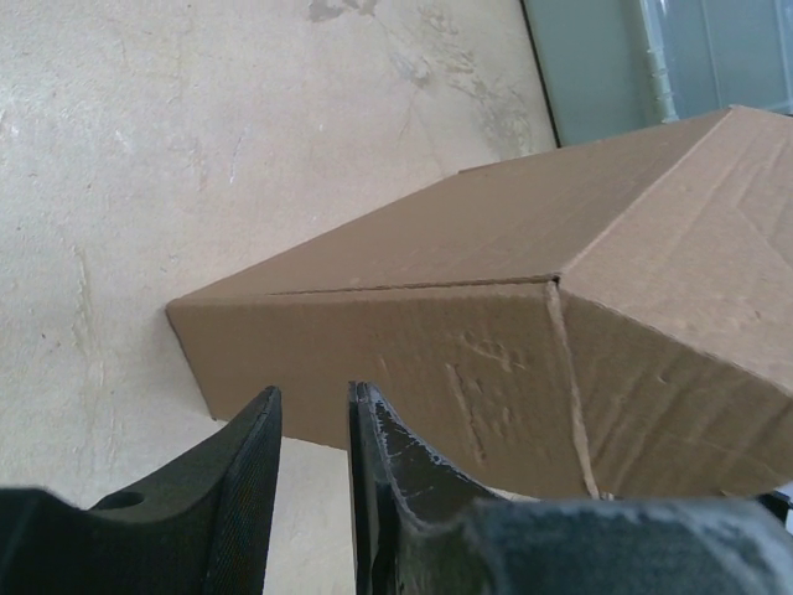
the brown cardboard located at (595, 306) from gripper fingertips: 7.4 cm
